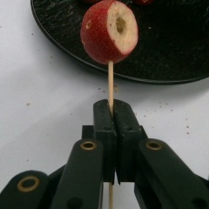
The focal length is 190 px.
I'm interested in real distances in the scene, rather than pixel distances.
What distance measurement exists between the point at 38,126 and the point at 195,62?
0.454 ft

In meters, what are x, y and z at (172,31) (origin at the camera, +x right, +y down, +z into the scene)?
(0.068, -0.073, 0.193)

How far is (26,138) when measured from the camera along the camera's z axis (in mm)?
129

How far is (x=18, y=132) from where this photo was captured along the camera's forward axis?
13.0 cm

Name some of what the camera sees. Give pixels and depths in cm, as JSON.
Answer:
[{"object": "thin wooden skewer", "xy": [111, 85], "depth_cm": 9.9}]

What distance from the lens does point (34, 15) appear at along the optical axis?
0.514 ft

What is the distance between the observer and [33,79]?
15.3 cm

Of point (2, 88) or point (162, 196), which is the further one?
point (2, 88)

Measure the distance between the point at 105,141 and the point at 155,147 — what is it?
0.020 m

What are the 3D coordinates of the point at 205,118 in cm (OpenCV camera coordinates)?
(8.2, 1.1, 16.0)

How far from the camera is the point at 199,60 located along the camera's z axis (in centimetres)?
16.7

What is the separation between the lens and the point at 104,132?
7.8cm

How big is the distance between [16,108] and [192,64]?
0.145 m

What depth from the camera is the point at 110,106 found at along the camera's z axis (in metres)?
0.099

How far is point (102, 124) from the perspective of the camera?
0.083 meters

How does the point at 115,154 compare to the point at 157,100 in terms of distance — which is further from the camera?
the point at 157,100

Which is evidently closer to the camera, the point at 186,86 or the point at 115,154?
the point at 115,154

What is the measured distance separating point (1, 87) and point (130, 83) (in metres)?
0.106
